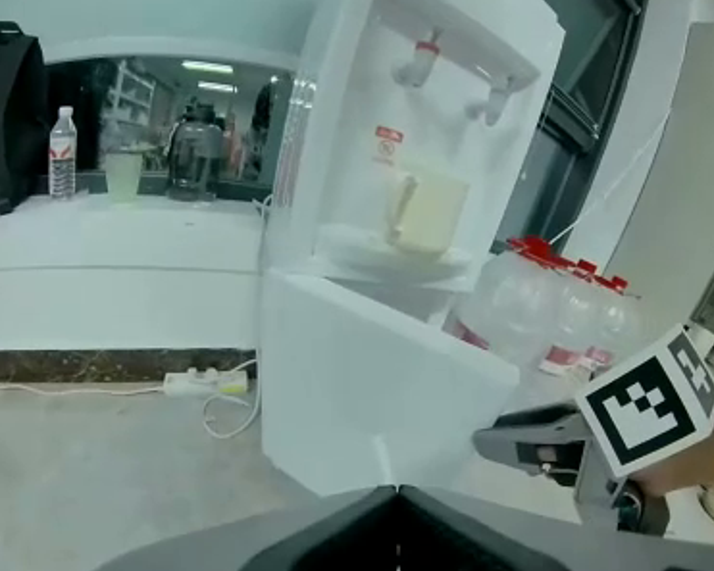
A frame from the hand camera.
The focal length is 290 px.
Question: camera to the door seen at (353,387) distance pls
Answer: approx. 29.9 centimetres

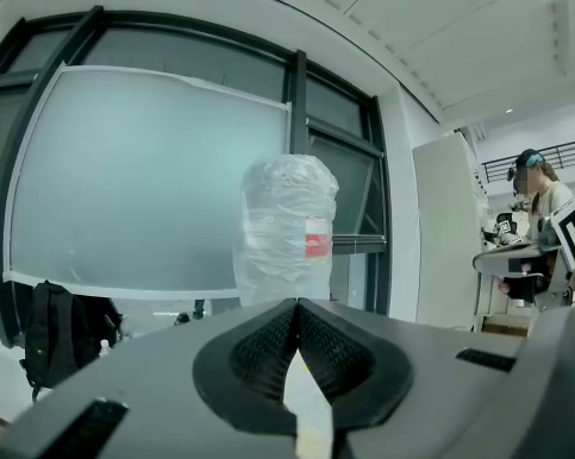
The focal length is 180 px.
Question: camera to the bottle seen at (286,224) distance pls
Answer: approx. 40.4 centimetres

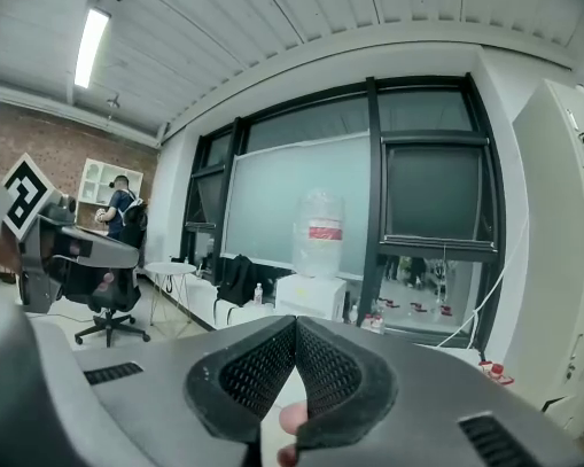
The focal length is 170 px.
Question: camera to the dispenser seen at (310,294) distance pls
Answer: approx. 77.1 centimetres

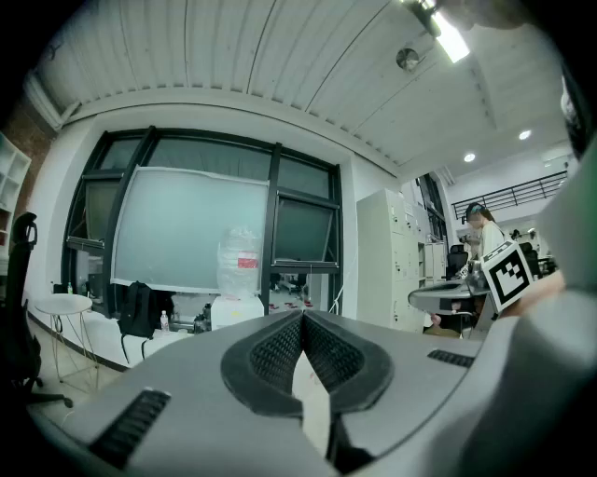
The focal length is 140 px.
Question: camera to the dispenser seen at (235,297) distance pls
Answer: approx. 75.2 centimetres

